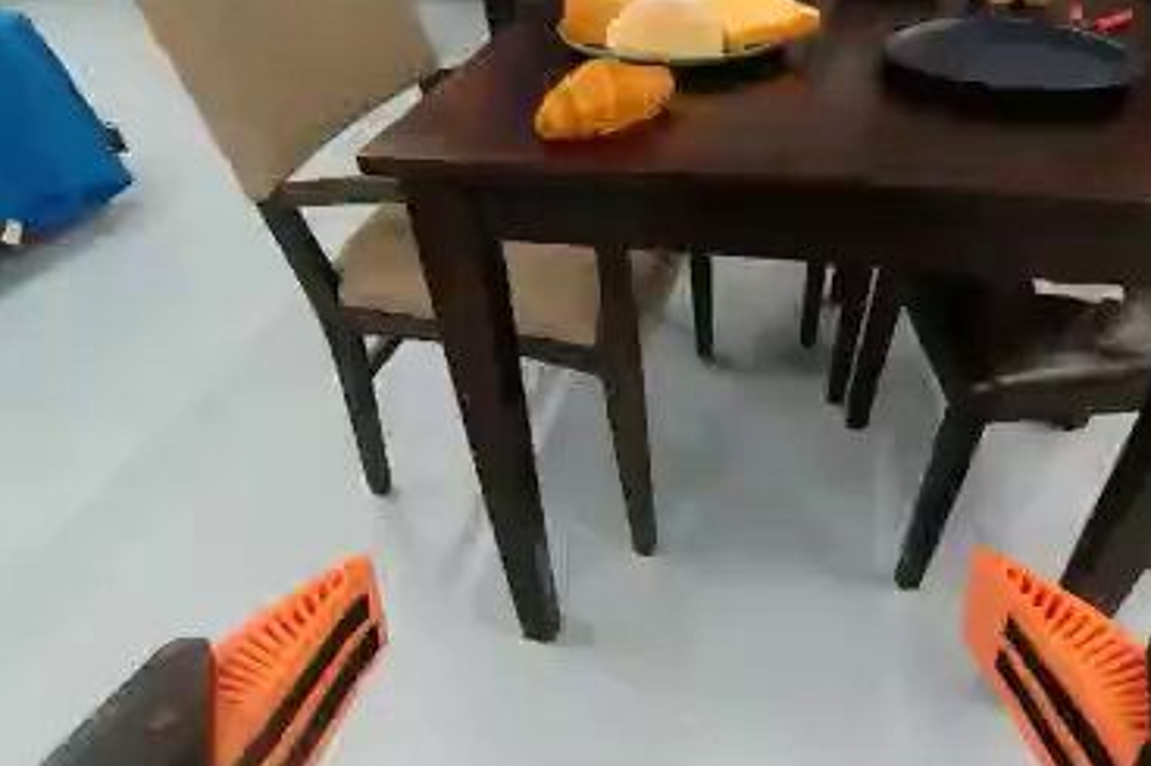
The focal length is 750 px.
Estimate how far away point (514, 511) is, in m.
0.86
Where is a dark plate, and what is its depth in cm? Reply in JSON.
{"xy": [1008, 51], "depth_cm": 77.9}
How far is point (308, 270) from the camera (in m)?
0.94
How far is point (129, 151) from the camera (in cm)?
252.0
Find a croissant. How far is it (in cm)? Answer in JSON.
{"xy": [598, 98], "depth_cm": 59.7}
